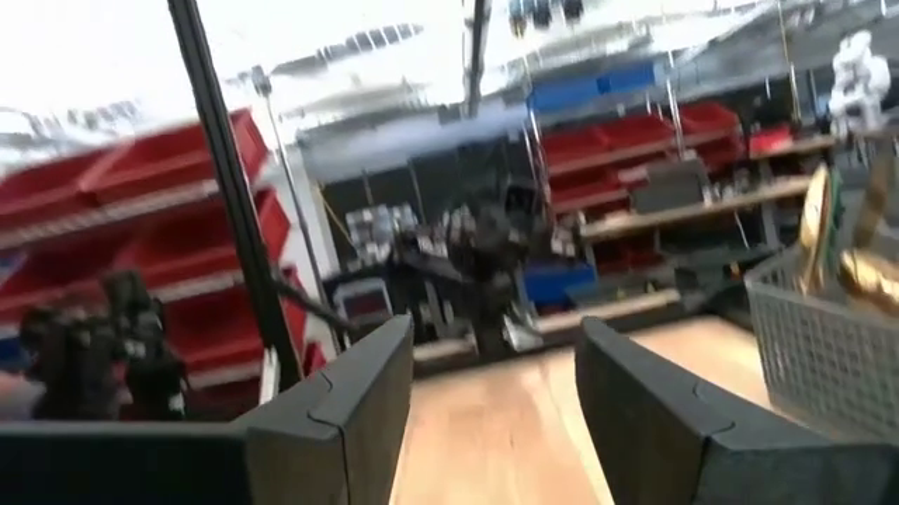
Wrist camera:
TCP to the basket at pixel (829, 344), side/vertical/depth components? I need it in centimeters. Roughly is fine.

30 centimetres right; 14 centimetres down; 22 centimetres forward

